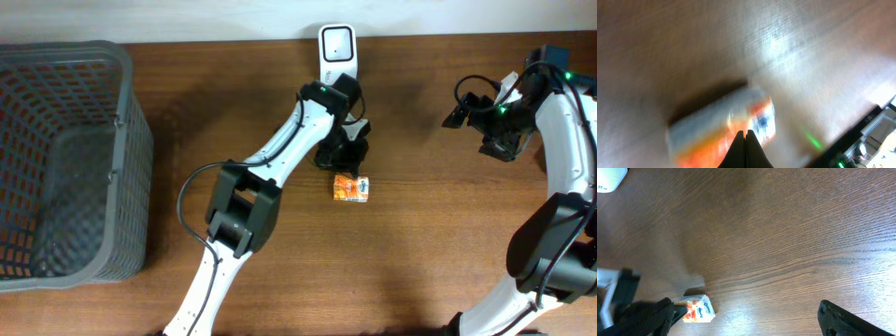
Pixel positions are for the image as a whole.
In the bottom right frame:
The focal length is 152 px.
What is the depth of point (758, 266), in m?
0.237
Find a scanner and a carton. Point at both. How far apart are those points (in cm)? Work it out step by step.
Scanner: at (608, 178), depth ~ 26.3 cm
Carton: at (696, 308), depth ~ 28.8 cm
Difference in the image plane ~ 27.8 cm
Depth difference = 28.8 - 26.3 = 2.5 cm
Distance = sqrt(difference in the image plane**2 + depth difference**2) = sqrt(27.8**2 + 2.5**2) = 27.9 cm
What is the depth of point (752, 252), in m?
0.233
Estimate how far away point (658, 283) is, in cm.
35.1
